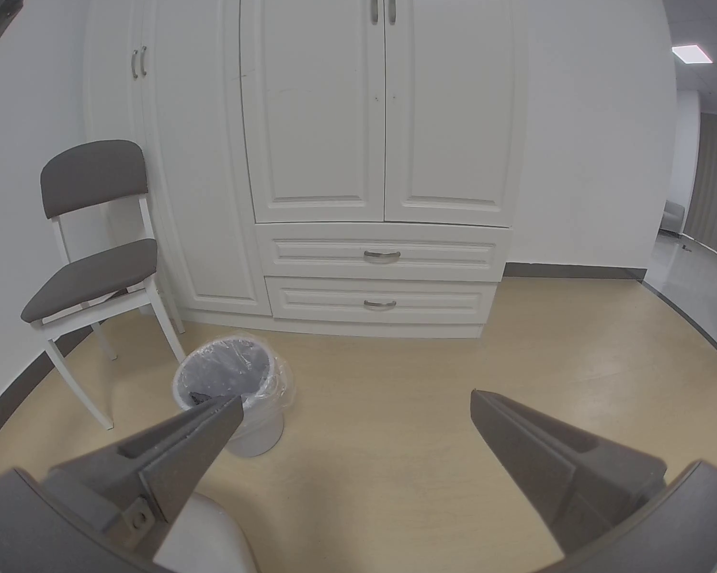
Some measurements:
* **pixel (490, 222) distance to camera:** 678 millimeters
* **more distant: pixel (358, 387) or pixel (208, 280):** pixel (208, 280)
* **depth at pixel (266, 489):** 461 millimeters
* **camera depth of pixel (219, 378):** 553 millimeters
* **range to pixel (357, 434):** 605 millimeters
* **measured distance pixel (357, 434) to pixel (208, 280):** 749 millimeters
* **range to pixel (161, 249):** 806 millimeters
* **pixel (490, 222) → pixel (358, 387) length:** 642 millimeters
